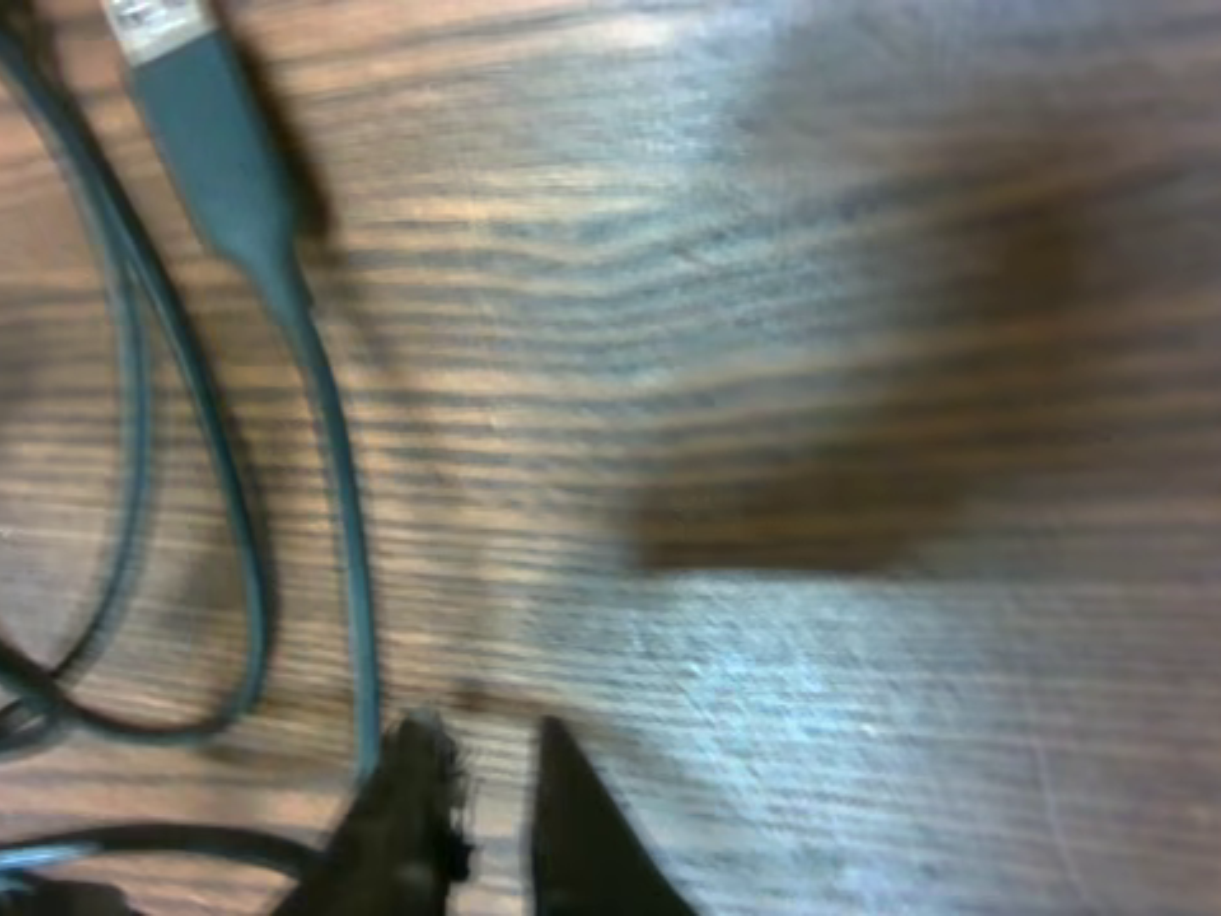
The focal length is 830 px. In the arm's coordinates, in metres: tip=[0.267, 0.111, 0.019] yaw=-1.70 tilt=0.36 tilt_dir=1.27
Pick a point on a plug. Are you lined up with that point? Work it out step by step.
Plug: pixel (220, 141)
Spot straight below the gripper: (573, 627)
Error right in the image: about -0.049 m
Error up in the image: about 0.066 m
Image right, in the arm's axes = (cos(yaw), sin(yaw)) = (cos(-1.70), sin(-1.70)) = (-0.129, -0.992)
Image up, in the arm's axes = (-sin(yaw), cos(yaw)) = (0.992, -0.129)
Move = error right * image right + error up * image up = -0.049 * (-0.129, -0.992) + 0.066 * (0.992, -0.129) = (0.072, 0.040) m
Goal = tip + move = (0.267, 0.111) + (0.072, 0.040) = (0.339, 0.151) m
Distance to move = sqrt(0.072^2 + 0.040^2) = 0.082 m
Lined up (within 0.02 m)? 0.082 >= 0.02, so no
